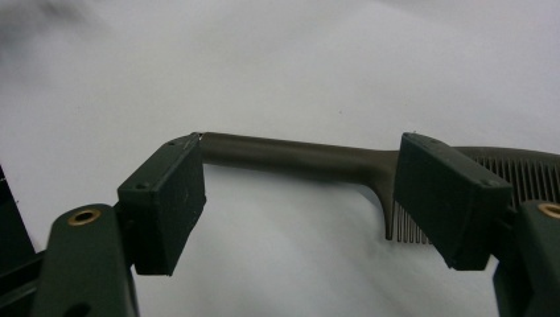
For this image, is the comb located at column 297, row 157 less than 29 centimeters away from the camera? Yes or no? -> yes
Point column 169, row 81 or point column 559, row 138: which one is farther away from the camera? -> point column 169, row 81
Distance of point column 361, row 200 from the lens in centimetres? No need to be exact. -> 15
